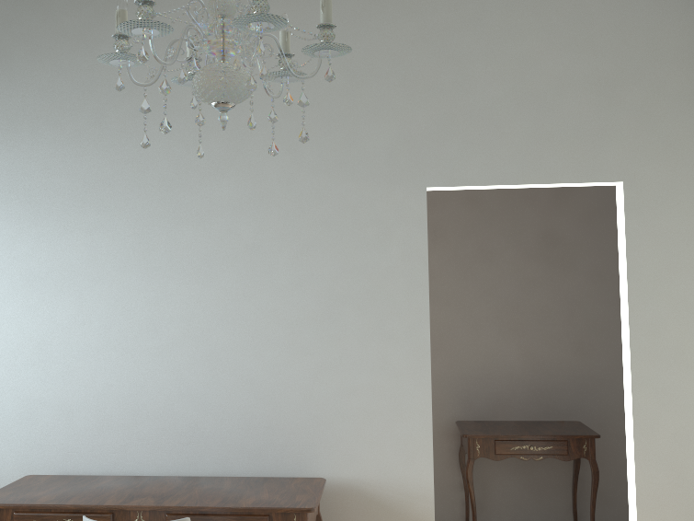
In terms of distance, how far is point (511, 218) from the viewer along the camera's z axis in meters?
5.48

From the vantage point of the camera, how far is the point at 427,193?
5.52 m

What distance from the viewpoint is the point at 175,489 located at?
3.55 meters

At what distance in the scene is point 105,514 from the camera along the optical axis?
10.8 ft

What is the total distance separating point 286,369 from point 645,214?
182 centimetres

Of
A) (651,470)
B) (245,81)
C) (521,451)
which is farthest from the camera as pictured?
(521,451)

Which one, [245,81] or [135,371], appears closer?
[245,81]

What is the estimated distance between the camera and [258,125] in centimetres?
395

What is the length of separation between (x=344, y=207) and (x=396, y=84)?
2.11 ft

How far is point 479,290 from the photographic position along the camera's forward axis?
5474mm

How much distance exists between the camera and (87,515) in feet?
10.8

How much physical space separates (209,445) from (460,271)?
227cm

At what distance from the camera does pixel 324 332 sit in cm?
389

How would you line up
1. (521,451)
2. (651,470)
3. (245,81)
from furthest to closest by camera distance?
(521,451) > (651,470) > (245,81)

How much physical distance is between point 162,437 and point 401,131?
1.87 metres

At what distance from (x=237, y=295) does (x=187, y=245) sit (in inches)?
13.8

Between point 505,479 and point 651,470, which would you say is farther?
point 505,479

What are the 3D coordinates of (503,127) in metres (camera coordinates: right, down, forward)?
(0.74, -0.63, 3.89)

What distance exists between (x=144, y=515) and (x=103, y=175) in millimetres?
1661

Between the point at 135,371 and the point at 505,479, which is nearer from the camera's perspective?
the point at 135,371

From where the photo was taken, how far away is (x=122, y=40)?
2.01 metres

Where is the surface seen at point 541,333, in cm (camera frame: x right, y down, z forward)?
(127, 48, 544)

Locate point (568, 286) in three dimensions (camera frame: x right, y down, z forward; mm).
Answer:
(1449, 170, 5445)
